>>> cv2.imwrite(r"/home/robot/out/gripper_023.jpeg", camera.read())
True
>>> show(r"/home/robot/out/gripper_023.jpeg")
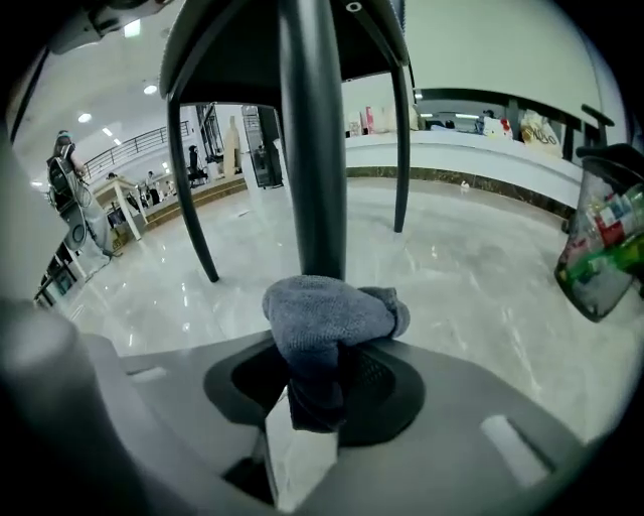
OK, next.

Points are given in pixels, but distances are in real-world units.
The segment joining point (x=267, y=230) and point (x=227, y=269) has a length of 216 mm.
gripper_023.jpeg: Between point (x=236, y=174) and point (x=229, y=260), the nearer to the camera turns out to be point (x=229, y=260).
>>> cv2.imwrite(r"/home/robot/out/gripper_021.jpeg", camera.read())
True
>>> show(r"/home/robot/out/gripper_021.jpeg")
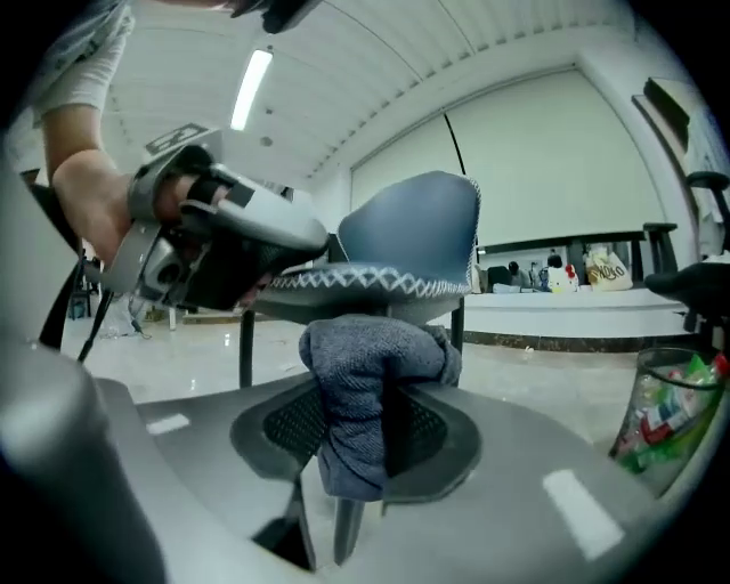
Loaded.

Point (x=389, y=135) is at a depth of 1958 mm.
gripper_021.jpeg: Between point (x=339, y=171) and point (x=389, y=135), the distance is 1037 mm.
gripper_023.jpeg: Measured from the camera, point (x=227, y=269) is 351 mm away.
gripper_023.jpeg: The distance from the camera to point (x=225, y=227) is 660 mm.
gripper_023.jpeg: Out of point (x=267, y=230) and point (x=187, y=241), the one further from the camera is point (x=187, y=241).
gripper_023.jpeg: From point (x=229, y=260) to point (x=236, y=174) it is 3029 mm.
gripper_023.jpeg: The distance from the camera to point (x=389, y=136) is 1013 mm.
